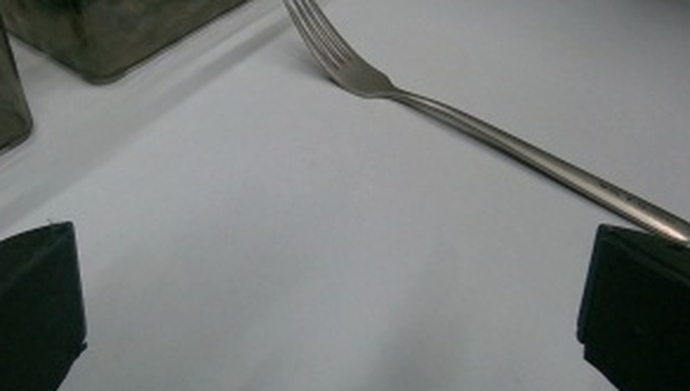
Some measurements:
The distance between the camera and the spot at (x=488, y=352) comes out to 0.163 m.
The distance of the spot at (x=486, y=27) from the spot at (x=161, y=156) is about 0.203 m.
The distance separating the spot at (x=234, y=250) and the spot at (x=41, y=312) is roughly 0.103 m.
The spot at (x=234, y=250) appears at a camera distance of 0.170 m.
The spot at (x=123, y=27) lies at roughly 0.203 m from the camera.
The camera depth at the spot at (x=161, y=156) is 0.192 m.
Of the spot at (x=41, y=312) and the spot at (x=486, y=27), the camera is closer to the spot at (x=41, y=312).
